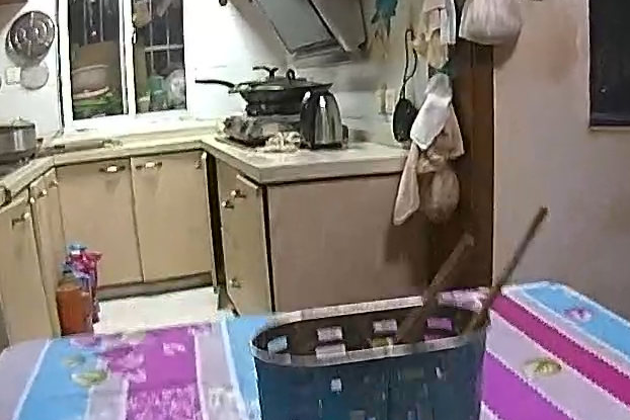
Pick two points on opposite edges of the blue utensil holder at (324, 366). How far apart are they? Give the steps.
Actual span ≈ 14.1 cm
Edge pixels: (260, 409), (480, 377)
Apparent span = √((480 - 260)² + (409 - 377)²) = 222 px
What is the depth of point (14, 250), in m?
1.737
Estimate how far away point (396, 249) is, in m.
1.966
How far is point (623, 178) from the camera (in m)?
1.918
